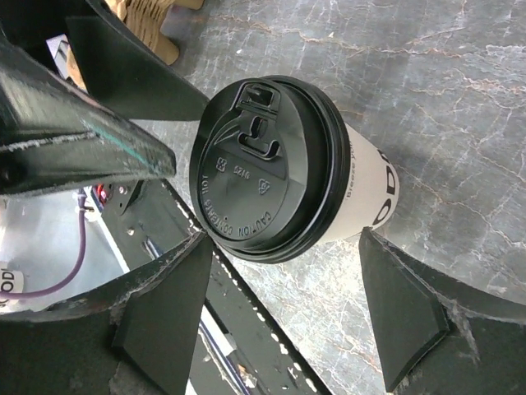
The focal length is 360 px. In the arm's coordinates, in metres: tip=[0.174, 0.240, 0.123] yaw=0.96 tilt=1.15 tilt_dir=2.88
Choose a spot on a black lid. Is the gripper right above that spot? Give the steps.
Black lid: pixel (271, 148)
Spot straight below the gripper: (284, 238)
Gap right in the image ≈ -0.002 m
Gap up in the image ≈ 0.038 m
Image right, in the arm's axes = (cos(yaw), sin(yaw)) = (cos(0.96), sin(0.96)) = (0.574, 0.819)
Image up, in the arm's axes = (-sin(yaw), cos(yaw)) = (-0.819, 0.574)
Move = gap right × image right + gap up × image up = -0.002 × (0.574, 0.819) + 0.038 × (-0.819, 0.574) = (-0.032, 0.020) m
Goal = tip + move = (0.174, 0.240) + (-0.032, 0.020) = (0.142, 0.260) m
Length of the move = √((-0.032)² + 0.020²) = 0.038 m
Lined up (within 0.02 m)? 0.038 ≥ 0.02, so no
